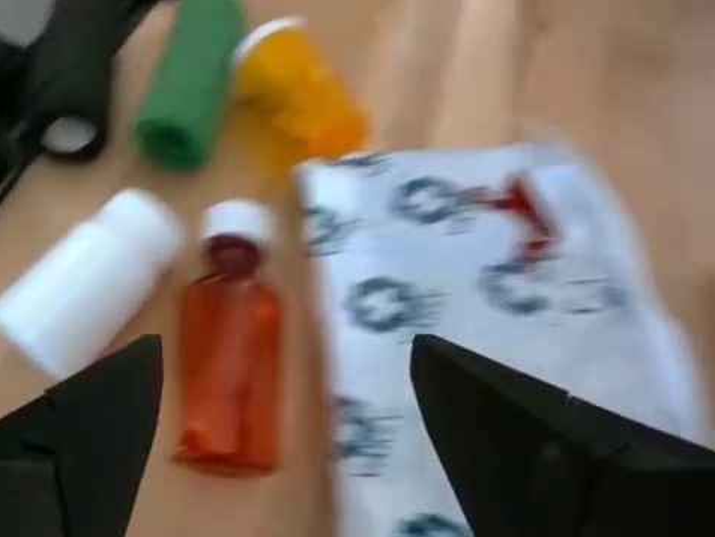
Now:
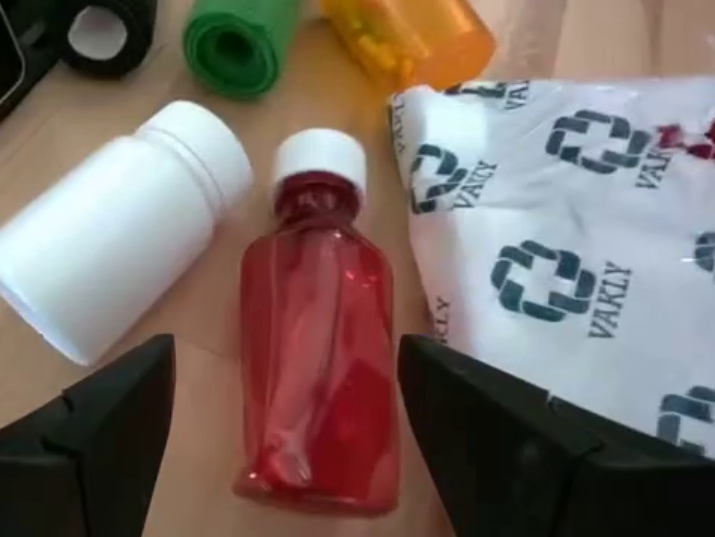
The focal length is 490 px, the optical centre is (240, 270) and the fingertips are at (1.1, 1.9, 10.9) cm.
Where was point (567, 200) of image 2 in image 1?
[406, 245]
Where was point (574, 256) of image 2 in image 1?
[412, 285]
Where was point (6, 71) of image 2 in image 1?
[0, 169]
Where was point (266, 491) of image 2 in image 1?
[192, 458]
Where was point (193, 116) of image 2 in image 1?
[135, 205]
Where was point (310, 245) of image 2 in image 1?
[226, 291]
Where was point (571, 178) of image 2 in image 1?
[411, 228]
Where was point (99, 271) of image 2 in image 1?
[74, 317]
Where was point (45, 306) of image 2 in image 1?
[38, 342]
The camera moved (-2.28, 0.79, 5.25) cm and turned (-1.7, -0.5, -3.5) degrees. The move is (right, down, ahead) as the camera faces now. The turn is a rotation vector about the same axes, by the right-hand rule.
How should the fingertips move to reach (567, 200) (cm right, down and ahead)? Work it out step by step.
Match in image 1: (406, 245)
Lens distortion: small
Corrected for the turn = (406, 245) rotated by (1.7, 0.5, 3.5) degrees = (413, 241)
Parallax in x = 413 − 567 = -154 px
Pixels from centre = 413 − 240 = 173 px
Depth = (focal length × move right − pixels from centre × move ahead) ÷ parallax = (490 × (-2.28) − 173 × 5.25) ÷ (-154) = (-1117.2 − 908.25) ÷ (-154) = -2025.45 ÷ (-154) = 13.2 cm
Right of the camera = (x − centre x) × depth ÷ focal length = (567 − 240) × 13.2 ÷ 490 = 8.8 cm
Down from the camera = (y − centre y) × depth ÷ focal length = (200 − 270) × 13.2 ÷ 490 = -1.9 cm
Offset = (right, down, depth) − fingertips = (8.8, -1.9, 13.2) − (1.1, 1.9, 10.9) = (7.7, -3.8, 2.3) cm
If I closed now, would that point be between the fingertips? no
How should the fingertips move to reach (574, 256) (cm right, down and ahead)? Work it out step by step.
Match in image 1: (412, 285)
Lens distortion: small
Corrected for the turn = (412, 285) rotated by (1.7, 0.5, 3.5) degrees = (416, 281)
Parallax in x = 416 − 574 = -158 px
Pixels from centre = 416 − 240 = 176 px
Depth = (focal length × move right − pixels from centre × move ahead) ÷ parallax = (490 × (-2.28) − 176 × 5.25) ÷ (-158) = (-1117.2 − 924) ÷ (-158) = -2041.2 ÷ (-158) = 12.9 cm
Right of the camera = (x − centre x) × depth ÷ focal length = (574 − 240) × 12.9 ÷ 490 = 8.8 cm
Down from the camera = (y − centre y) × depth ÷ focal length = (256 − 270) × 12.9 ÷ 490 = -0.4 cm
Offset = (right, down, depth) − fingertips = (8.8, -0.4, 12.9) − (1.1, 1.9, 10.9) = (7.7, -2.3, 2.0) cm
If I closed now, would that point be between the fingertips? no
